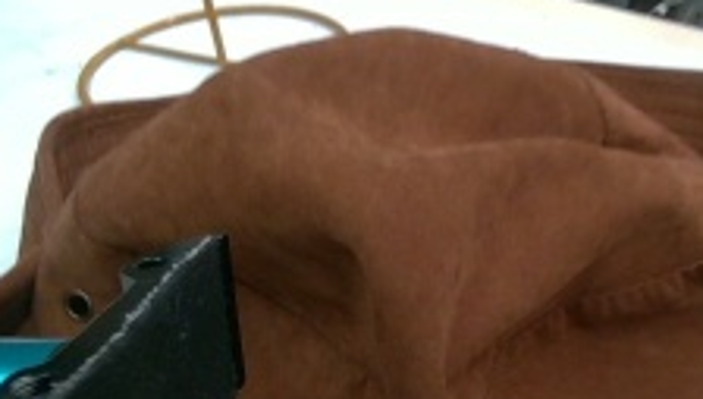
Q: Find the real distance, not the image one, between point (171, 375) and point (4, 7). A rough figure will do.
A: roughly 53cm
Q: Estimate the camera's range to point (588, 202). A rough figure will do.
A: roughly 13cm
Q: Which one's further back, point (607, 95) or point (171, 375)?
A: point (607, 95)
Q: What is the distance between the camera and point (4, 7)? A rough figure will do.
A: roughly 53cm
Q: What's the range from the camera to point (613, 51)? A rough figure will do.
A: roughly 39cm
